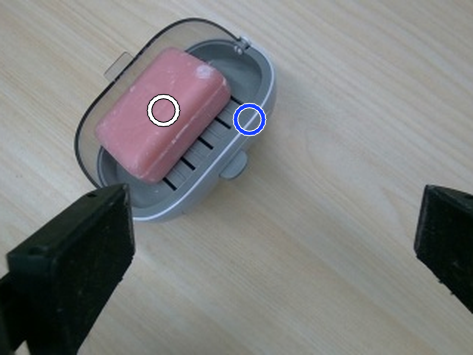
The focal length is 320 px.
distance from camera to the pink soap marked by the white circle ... 0.18 m.
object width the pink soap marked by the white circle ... 0.05 m.
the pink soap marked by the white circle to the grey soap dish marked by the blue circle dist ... 0.05 m.
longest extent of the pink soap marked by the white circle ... 0.07 m.
